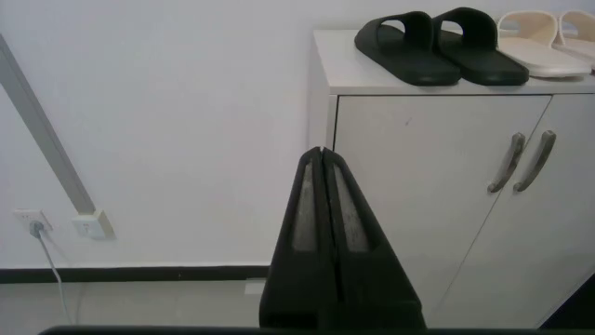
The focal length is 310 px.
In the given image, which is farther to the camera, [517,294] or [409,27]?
[517,294]

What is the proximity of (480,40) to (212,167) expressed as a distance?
549 millimetres

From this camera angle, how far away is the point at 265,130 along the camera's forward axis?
2.092 ft

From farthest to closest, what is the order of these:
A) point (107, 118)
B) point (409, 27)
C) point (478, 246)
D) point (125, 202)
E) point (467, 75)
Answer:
point (125, 202) → point (107, 118) → point (478, 246) → point (409, 27) → point (467, 75)

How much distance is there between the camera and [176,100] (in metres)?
0.597

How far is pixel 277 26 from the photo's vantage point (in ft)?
1.735

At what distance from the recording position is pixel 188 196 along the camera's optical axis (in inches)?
29.09

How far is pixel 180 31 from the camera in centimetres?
52.5

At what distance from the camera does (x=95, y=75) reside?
1.843 ft

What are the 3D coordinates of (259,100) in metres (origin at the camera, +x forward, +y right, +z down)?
(0.599, -0.069, -0.140)

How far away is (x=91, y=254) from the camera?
856 mm

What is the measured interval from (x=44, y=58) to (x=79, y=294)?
69.1 cm

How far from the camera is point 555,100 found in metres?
0.327

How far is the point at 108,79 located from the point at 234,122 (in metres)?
0.246

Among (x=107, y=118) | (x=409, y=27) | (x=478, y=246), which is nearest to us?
(x=409, y=27)

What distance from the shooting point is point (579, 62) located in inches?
13.14

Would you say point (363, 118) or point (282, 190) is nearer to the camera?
point (363, 118)

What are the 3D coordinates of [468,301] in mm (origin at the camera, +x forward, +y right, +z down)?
(585, 342, 258)

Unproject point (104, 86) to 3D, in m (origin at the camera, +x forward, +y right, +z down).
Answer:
(0.574, -0.363, -0.162)

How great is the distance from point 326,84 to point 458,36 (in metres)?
0.242

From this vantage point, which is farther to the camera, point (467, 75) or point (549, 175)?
point (549, 175)

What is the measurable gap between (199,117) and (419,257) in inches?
19.22

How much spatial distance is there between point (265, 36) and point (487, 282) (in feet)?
1.973
